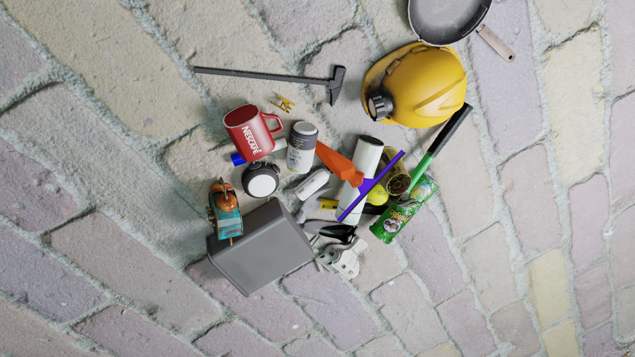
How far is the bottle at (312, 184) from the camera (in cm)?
116.2
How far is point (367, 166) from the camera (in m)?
1.128
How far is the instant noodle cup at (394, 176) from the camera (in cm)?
117.0
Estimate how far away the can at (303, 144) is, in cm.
107.7
